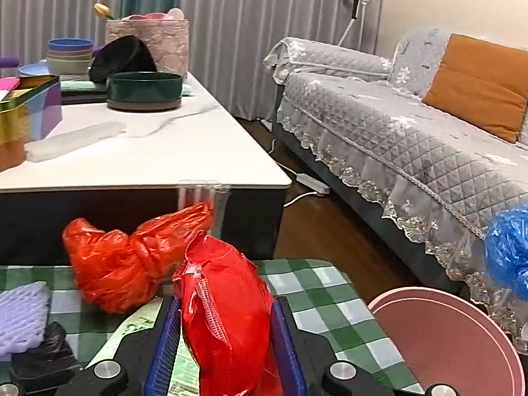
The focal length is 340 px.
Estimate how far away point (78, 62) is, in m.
0.700
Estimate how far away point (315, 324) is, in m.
0.316
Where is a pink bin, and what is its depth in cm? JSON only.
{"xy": [444, 337], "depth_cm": 41.9}
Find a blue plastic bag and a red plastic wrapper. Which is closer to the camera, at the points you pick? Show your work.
Blue plastic bag: pixel (521, 234), depth ~ 16.1 cm
Red plastic wrapper: pixel (225, 300), depth ~ 10.9 cm
Comparison: 10.9 < 16.1
Closer: red plastic wrapper
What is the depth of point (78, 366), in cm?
21.5
